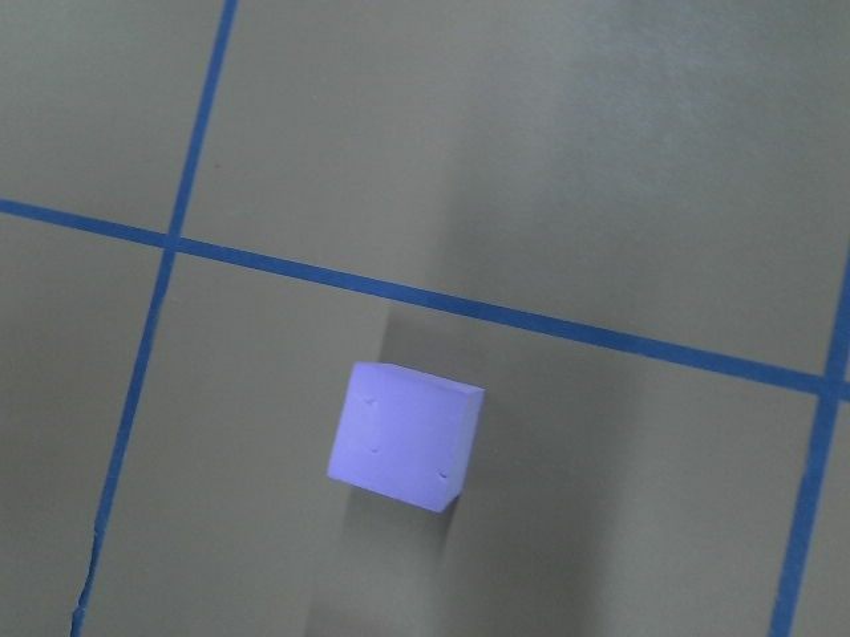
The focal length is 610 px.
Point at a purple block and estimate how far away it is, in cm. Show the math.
Pixel: (408, 421)
Edge pixels: (390, 497), (420, 373)
Size in pixels = √((420 − 390)² + (497 − 373)²) = 128 px
Real size ≈ 6.4 cm
Distance from the camera = focal length × real size / size in pixels = 610 × 6.4 / 128 = 30.5 cm
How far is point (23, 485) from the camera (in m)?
0.43
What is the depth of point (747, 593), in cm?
32.0
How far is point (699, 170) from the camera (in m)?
0.34
